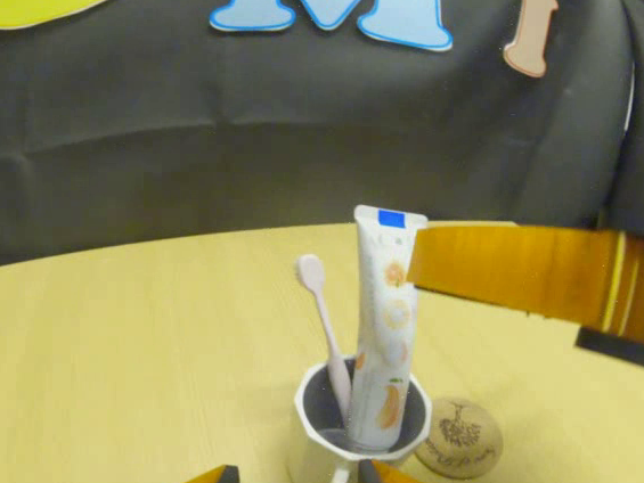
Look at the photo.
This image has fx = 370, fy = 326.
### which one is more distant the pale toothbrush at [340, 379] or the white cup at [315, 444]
pale toothbrush

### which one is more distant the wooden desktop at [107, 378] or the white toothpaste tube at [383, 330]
wooden desktop

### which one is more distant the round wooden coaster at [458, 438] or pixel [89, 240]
pixel [89, 240]

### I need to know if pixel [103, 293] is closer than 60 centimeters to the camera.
yes

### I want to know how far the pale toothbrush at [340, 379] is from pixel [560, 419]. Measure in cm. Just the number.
31

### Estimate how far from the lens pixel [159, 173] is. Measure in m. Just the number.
0.50

